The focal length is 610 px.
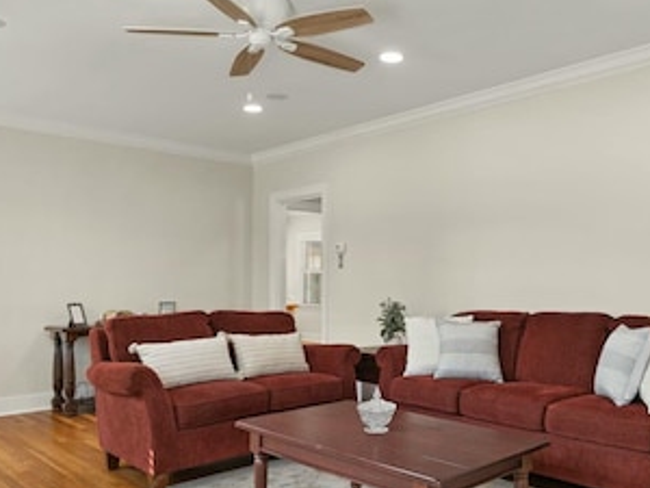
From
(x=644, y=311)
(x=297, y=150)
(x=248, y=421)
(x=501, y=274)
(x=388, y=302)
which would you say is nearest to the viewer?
(x=248, y=421)

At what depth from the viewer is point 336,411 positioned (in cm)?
327

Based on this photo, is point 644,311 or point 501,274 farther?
point 501,274

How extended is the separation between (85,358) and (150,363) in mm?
2653

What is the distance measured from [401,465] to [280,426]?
847 millimetres

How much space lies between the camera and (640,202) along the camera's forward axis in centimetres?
375

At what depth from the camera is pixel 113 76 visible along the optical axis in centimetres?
483

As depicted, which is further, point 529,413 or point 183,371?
point 183,371

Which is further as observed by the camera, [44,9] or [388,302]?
[388,302]

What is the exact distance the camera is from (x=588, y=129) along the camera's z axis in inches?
161

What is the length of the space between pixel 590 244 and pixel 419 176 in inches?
69.6

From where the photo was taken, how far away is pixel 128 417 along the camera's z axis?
3711mm

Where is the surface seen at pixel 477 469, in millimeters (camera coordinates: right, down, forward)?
(590, 865, 2229)

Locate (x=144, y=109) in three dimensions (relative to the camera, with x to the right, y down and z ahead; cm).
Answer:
(-150, -113, 570)

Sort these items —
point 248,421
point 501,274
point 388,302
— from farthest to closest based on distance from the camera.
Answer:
point 388,302 → point 501,274 → point 248,421

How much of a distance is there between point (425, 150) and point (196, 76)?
192 centimetres

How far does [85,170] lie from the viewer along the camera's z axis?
6.45m

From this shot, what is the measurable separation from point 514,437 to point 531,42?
2.44m

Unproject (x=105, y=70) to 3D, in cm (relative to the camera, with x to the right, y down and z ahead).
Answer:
(-148, -119, 469)

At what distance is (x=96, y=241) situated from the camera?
650 centimetres

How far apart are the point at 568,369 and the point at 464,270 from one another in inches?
57.7

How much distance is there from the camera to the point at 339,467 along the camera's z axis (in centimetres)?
249

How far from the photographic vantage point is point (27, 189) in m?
6.15
